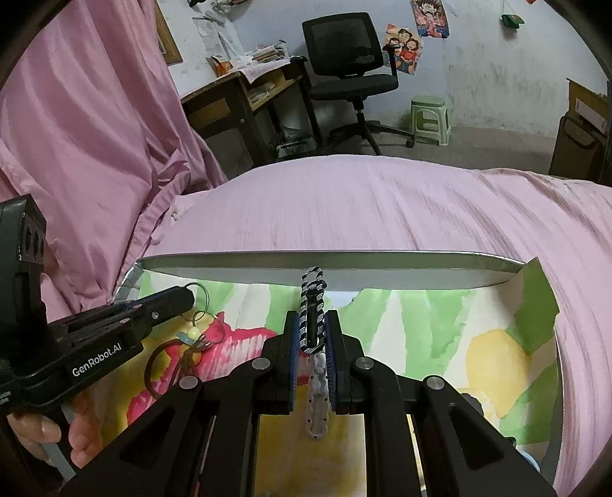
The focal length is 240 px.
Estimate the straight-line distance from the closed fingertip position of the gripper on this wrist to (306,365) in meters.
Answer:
0.033

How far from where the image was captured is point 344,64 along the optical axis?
1.103 m

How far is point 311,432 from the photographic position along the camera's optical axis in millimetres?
109

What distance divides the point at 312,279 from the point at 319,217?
9.8 centimetres

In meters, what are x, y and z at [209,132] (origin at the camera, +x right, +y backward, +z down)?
(-0.333, -0.669, -0.428)

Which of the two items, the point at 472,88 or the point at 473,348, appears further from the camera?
the point at 472,88

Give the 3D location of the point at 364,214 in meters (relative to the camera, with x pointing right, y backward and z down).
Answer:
(0.055, -0.220, -0.041)

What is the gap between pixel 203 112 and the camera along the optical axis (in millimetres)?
608

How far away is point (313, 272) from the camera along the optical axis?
14.7 cm

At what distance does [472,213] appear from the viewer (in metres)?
0.200

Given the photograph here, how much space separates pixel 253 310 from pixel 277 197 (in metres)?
0.146

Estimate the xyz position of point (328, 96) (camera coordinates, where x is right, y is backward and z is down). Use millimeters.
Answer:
(108, -1010, -838)

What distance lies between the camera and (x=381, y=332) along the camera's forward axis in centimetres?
14.1

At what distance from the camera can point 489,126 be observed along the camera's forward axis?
1287mm

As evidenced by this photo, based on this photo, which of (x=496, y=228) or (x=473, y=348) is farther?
(x=496, y=228)

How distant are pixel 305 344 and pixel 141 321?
96 millimetres

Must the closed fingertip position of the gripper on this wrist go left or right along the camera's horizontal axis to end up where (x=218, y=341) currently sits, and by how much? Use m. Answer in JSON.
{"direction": "left", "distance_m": 0.067}

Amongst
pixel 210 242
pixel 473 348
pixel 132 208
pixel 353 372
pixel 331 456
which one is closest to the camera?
pixel 353 372

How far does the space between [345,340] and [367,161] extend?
0.912ft

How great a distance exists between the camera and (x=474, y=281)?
13.9 centimetres

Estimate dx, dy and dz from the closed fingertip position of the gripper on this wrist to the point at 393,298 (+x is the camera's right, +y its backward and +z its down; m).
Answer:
(0.058, -0.025, -0.008)

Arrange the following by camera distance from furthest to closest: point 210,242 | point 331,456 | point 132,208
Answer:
point 132,208 → point 210,242 → point 331,456

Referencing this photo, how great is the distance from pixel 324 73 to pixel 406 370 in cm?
165.3

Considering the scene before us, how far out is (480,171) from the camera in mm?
283

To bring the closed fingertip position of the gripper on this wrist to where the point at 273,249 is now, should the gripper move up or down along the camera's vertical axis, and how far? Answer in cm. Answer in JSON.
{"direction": "up", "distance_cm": 4.4}

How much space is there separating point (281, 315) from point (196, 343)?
0.213 ft

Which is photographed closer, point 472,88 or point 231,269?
point 231,269
